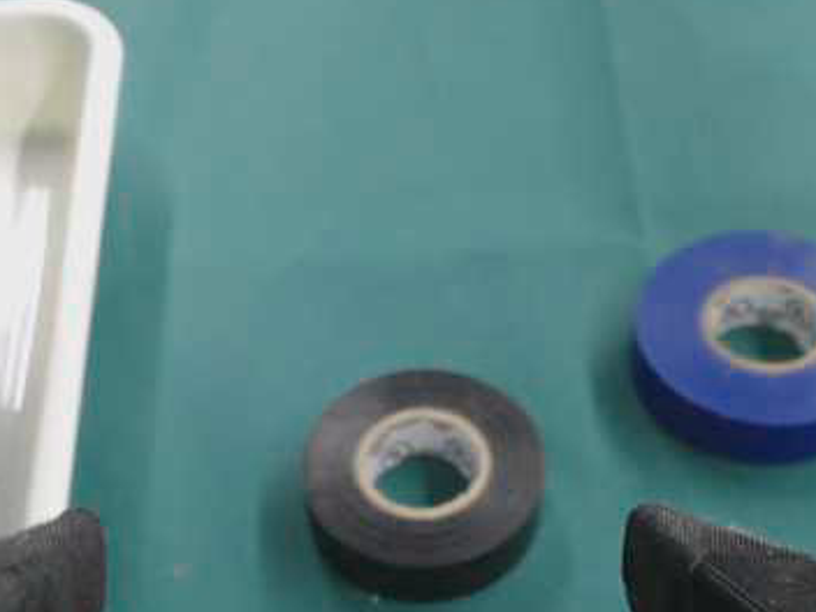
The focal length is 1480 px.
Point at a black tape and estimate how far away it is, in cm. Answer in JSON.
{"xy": [439, 552], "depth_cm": 39.1}
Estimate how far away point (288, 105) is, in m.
0.53
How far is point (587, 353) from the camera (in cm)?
45.1
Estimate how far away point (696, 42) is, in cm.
53.4
